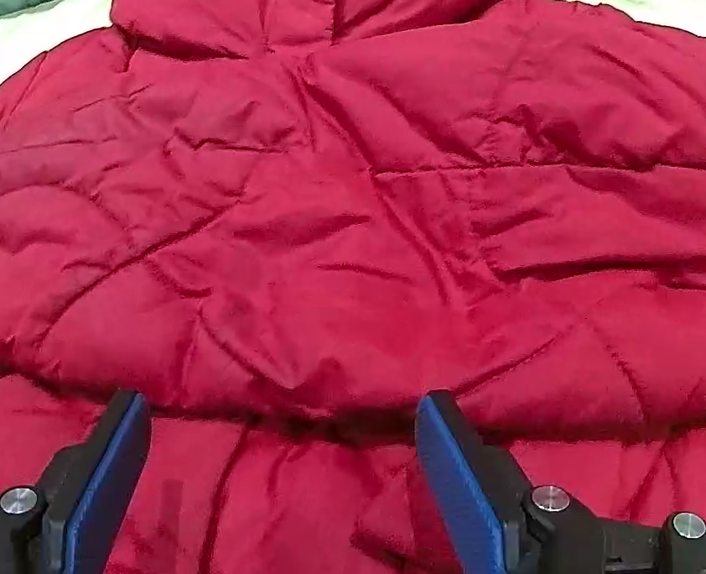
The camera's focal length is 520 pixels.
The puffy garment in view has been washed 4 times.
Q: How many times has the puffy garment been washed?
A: The puffy garment has been washed 4 times.
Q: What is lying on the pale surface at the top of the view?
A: A red puffy garment
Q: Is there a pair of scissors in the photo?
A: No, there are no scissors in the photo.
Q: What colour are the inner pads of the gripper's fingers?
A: Blue
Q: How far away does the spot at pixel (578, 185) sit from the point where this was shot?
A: 16.9 cm
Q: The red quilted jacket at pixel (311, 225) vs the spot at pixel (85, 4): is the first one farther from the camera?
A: nope
